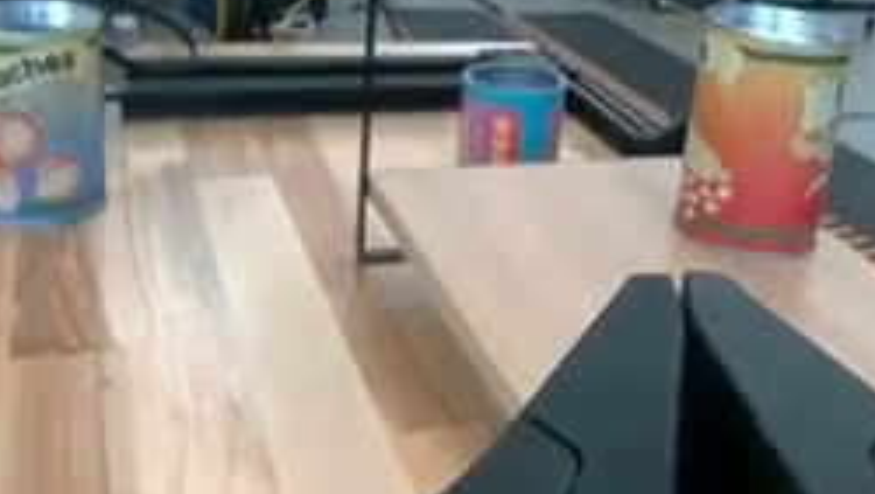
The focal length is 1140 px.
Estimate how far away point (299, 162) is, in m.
0.666
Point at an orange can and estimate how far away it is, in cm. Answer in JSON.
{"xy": [764, 127], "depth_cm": 47.9}
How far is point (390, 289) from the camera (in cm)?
53.1
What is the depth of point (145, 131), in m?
0.690
